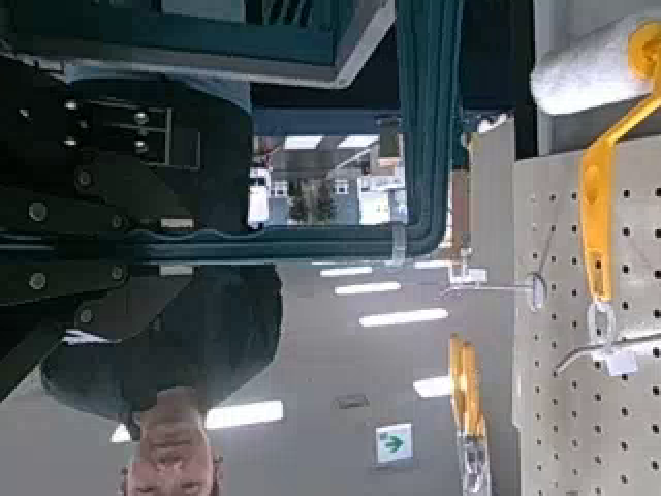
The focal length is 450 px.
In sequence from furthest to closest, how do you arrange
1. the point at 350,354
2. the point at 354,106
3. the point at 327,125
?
the point at 350,354
the point at 327,125
the point at 354,106

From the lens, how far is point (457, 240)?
0.418m

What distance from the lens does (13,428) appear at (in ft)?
9.768

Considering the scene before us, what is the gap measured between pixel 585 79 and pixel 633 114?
0.115 feet

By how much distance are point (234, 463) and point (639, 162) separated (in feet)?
11.505

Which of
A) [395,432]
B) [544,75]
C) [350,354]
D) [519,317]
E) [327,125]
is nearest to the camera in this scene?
[544,75]

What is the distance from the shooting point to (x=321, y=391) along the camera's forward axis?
3.656 meters

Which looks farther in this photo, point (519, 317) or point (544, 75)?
point (519, 317)

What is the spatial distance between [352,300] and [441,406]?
4.319 ft

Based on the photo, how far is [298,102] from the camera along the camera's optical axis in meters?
1.586

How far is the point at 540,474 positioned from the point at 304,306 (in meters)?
3.891

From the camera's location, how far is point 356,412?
3499mm

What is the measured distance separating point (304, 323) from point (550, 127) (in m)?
3.826

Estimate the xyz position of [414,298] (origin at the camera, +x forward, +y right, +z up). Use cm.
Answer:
(430.5, 82.0, -49.4)

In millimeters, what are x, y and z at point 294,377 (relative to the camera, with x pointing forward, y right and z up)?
(3764, -291, -1078)

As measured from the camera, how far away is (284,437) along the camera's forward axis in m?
3.388

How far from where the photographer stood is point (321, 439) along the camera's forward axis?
3.362 meters

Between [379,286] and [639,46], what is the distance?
4.275 m

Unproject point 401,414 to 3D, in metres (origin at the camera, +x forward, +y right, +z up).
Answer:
(3.468, 0.564, -1.312)

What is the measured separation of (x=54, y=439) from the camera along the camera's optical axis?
9.776 feet

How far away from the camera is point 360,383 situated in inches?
145.14

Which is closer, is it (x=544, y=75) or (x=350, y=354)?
(x=544, y=75)

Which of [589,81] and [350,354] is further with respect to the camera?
[350,354]
